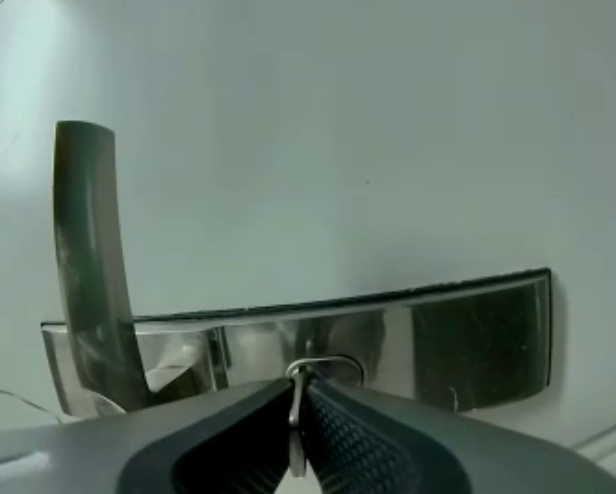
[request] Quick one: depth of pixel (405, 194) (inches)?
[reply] 4.7 inches
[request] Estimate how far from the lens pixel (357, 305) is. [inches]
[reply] 4.8 inches
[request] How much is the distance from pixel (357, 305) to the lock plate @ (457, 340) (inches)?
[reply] 2.0 inches
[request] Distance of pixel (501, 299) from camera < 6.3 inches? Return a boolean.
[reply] true
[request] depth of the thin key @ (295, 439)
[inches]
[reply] 3.7 inches
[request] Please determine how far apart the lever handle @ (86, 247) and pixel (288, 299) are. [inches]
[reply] 3.3 inches
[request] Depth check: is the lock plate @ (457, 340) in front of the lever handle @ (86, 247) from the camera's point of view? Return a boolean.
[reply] false
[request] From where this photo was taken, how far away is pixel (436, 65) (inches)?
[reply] 4.7 inches
